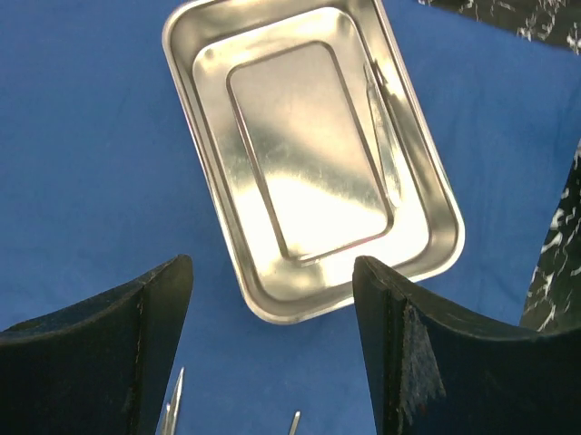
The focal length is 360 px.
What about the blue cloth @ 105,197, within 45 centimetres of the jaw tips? yep
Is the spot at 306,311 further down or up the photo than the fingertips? down
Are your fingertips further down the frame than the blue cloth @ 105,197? yep
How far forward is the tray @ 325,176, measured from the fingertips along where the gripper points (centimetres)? 13.0 centimetres
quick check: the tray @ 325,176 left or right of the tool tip right
